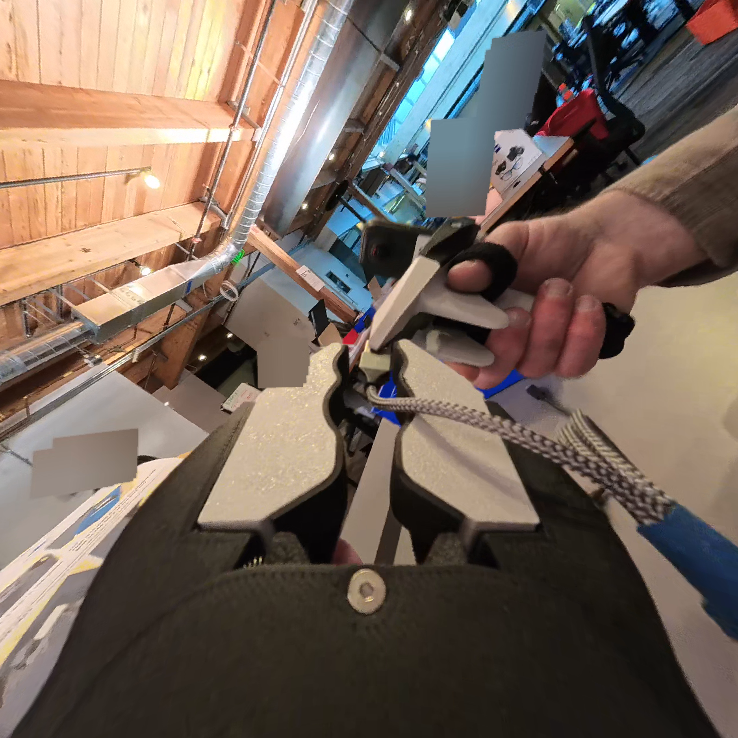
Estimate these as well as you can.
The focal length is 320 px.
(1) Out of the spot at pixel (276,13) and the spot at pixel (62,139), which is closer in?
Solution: The spot at pixel (62,139)
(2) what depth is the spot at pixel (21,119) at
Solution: 1.86m
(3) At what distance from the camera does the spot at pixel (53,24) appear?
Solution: 1.95m
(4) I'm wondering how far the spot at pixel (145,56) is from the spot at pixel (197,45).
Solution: 0.54m
